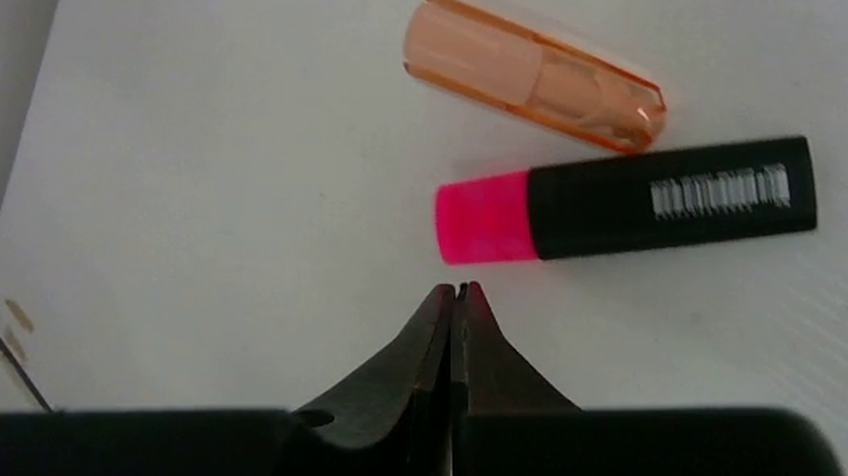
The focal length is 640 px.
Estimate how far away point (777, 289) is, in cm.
16.4
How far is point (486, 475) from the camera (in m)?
0.031
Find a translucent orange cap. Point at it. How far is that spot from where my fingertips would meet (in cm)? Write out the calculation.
Where the fingertips would meet: at (458, 297), depth ≈ 14.9 cm
Translucent orange cap: at (465, 49), depth ≈ 19.0 cm
Forward = object depth - fingertip depth = 19.0 - 14.9 = 4.1 cm
Right of the fingertips ≈ 0.1 cm
Down from the fingertips ≈ -6.8 cm
Straight-line distance = √(forward² + right² + down²) = √(4.1² + 0.1² + (-6.8)²) = 7.9 cm
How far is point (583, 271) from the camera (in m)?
0.190
